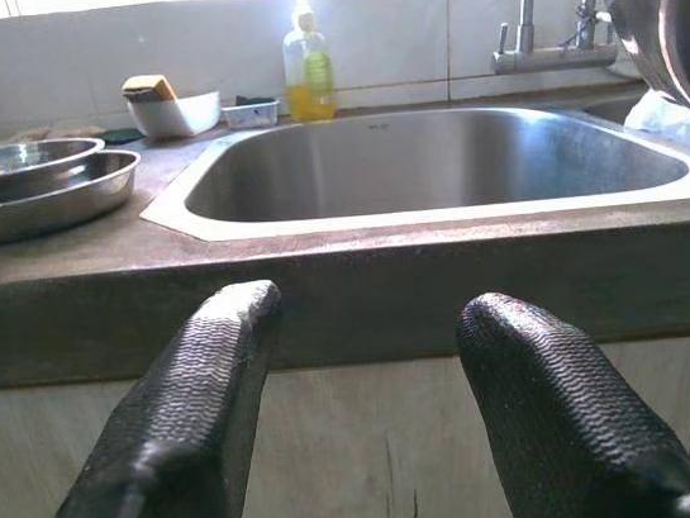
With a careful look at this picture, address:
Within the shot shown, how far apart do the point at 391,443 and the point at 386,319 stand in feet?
0.391

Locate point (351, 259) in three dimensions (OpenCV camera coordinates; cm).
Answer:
(0.4, 0.0, 30.0)

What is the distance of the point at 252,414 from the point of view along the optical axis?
76 millimetres

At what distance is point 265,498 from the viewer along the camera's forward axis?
40.9 cm

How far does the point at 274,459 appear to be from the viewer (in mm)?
389

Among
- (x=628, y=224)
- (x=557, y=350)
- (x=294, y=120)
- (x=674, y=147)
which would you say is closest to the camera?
(x=557, y=350)

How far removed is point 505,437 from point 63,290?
29.7 centimetres

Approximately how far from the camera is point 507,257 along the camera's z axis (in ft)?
0.981

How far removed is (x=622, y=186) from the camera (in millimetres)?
516

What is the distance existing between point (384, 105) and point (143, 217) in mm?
496

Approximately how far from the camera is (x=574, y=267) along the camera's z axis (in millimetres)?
303

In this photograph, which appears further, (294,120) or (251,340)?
(294,120)

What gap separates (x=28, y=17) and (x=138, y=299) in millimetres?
671

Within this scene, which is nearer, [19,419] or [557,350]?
[557,350]

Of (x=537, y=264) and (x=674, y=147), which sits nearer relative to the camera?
(x=537, y=264)

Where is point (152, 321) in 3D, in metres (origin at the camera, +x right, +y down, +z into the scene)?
(-0.119, 0.038, 0.318)

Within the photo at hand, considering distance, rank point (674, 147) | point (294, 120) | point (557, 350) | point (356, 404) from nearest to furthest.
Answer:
point (557, 350) < point (356, 404) < point (674, 147) < point (294, 120)

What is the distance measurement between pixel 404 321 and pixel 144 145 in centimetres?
52.6

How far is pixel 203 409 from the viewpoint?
6.1cm

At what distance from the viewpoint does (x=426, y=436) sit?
1.246 feet

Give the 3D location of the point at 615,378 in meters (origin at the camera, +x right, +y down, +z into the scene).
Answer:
(0.036, 0.016, 0.068)

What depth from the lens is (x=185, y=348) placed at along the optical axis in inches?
2.75

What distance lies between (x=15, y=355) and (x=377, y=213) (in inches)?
21.49
